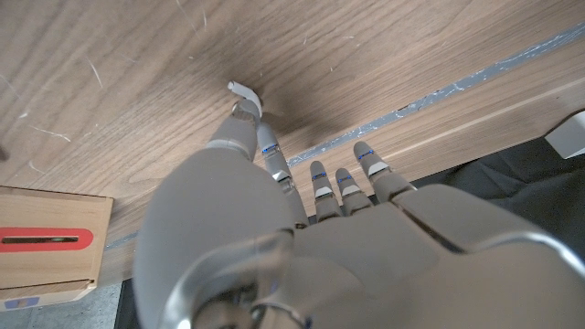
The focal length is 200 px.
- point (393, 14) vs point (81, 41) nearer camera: point (81, 41)
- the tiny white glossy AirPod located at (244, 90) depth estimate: 14.8 centimetres
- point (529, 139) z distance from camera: 35.4 centimetres
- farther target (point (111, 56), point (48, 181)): point (48, 181)
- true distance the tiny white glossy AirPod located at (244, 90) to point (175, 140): 8.0 centimetres
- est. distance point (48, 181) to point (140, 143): 10.5 centimetres
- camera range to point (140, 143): 17.4 centimetres
